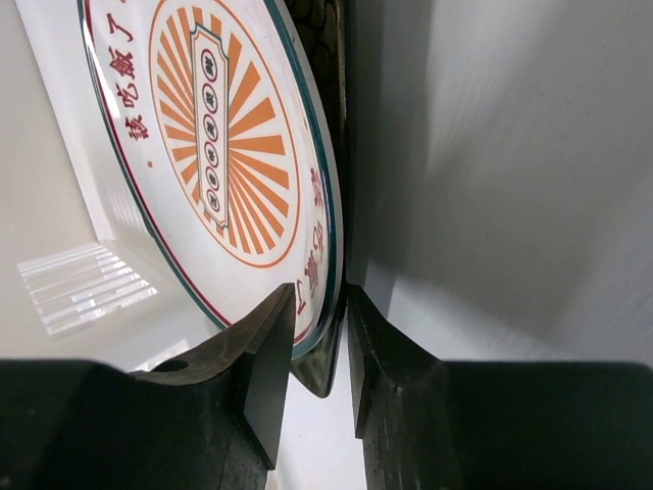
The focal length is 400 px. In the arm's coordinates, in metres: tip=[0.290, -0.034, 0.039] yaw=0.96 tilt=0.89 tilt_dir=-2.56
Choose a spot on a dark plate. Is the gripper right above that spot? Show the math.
Dark plate: pixel (334, 337)
Going straight down, the gripper lands at: (319, 293)
Offset right in the picture: about 0.005 m
Offset up in the picture: about -0.020 m
Picture right, in the arm's axes = (cos(yaw), sin(yaw)) = (cos(0.96), sin(0.96)) = (0.574, 0.819)
Picture up, in the arm's axes = (-sin(yaw), cos(yaw)) = (-0.819, 0.574)
Move = offset right * picture right + offset up * picture up = 0.005 * (0.574, 0.819) + (-0.020) * (-0.819, 0.574) = (0.019, -0.007) m
Target = tip + move = (0.290, -0.034) + (0.019, -0.007) = (0.309, -0.041) m
Length of the move = sqrt(0.019^2 + (-0.007)^2) = 0.02025 m
Lined up (within 0.02 m)? 0.02025 >= 0.02, so no
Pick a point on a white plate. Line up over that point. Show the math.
White plate: pixel (214, 133)
Going straight down, the gripper lands at: (319, 293)
Offset right in the picture: about -0.084 m
Offset up in the picture: about 0.039 m
Picture right, in the arm's axes = (cos(yaw), sin(yaw)) = (cos(0.96), sin(0.96)) = (0.574, 0.819)
Picture up, in the arm's axes = (-sin(yaw), cos(yaw)) = (-0.819, 0.574)
Move = offset right * picture right + offset up * picture up = -0.084 * (0.574, 0.819) + 0.039 * (-0.819, 0.574) = (-0.080, -0.046) m
Target = tip + move = (0.290, -0.034) + (-0.080, -0.046) = (0.210, -0.080) m
Length of the move = sqrt((-0.080)^2 + (-0.046)^2) = 0.092 m
Lined up before moving (within 0.02 m)? 0.092 >= 0.02, so no
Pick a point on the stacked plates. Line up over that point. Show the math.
Stacked plates: pixel (270, 153)
Going straight down, the gripper lands at: (319, 293)
Offset right in the picture: about -0.040 m
Offset up in the picture: about 0.040 m
Picture right, in the arm's axes = (cos(yaw), sin(yaw)) = (cos(0.96), sin(0.96)) = (0.574, 0.819)
Picture up, in the arm's axes = (-sin(yaw), cos(yaw)) = (-0.819, 0.574)
Move = offset right * picture right + offset up * picture up = -0.040 * (0.574, 0.819) + 0.040 * (-0.819, 0.574) = (-0.056, -0.010) m
Target = tip + move = (0.290, -0.034) + (-0.056, -0.010) = (0.234, -0.044) m
Length of the move = sqrt((-0.056)^2 + (-0.010)^2) = 0.057 m
Lined up before moving (within 0.02 m)? 0.057 >= 0.02, so no
